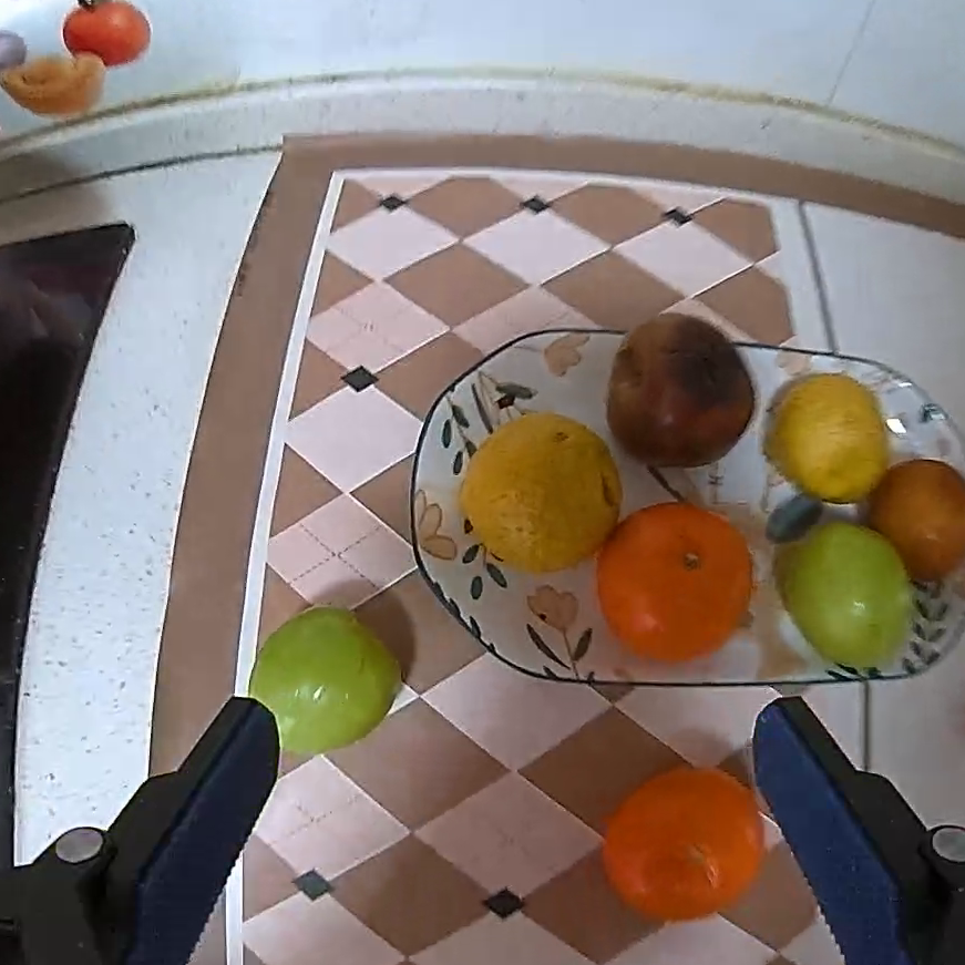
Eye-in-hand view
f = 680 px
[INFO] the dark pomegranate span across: 0.062 meters
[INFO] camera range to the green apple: 0.244 meters
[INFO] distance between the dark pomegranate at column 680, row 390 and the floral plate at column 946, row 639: 0.172 meters
